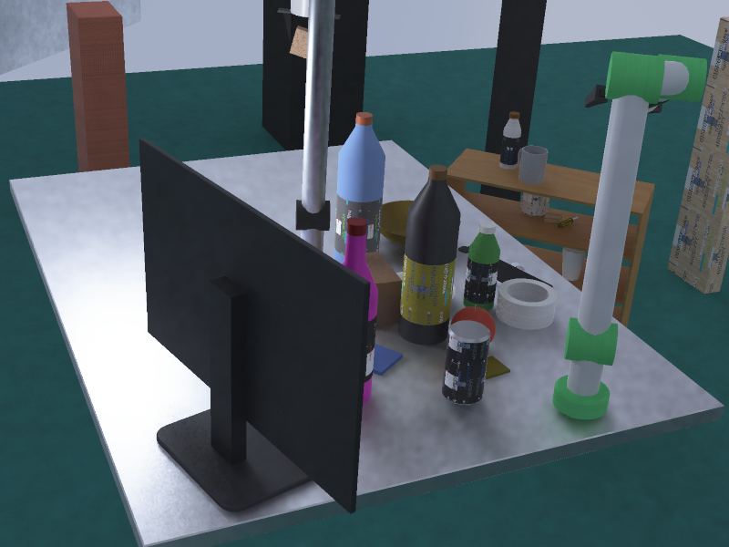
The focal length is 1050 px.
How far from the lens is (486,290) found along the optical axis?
1922 mm

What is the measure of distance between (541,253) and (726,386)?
0.797 meters

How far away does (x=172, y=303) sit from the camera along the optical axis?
5.141 feet

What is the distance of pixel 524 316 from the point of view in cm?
187.9

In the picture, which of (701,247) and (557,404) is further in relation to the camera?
(701,247)

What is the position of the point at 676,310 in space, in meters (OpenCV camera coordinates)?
(1.166, 0.138, 3.936)

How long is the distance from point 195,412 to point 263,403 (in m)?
0.231

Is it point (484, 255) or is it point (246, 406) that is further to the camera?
point (484, 255)

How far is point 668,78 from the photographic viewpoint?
5.009 ft

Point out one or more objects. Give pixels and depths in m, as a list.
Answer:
- bottle (429, 262): 1.749 m

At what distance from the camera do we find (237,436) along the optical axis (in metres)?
1.468

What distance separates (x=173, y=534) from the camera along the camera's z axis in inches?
53.83

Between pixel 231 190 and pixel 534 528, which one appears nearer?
pixel 231 190

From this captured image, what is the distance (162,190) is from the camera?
1.500 metres

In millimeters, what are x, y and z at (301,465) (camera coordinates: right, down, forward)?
(-83, 251, 1379)

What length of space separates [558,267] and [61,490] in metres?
1.581

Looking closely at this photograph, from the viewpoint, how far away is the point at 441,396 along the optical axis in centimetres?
168.6

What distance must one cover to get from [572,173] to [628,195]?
165.6 centimetres
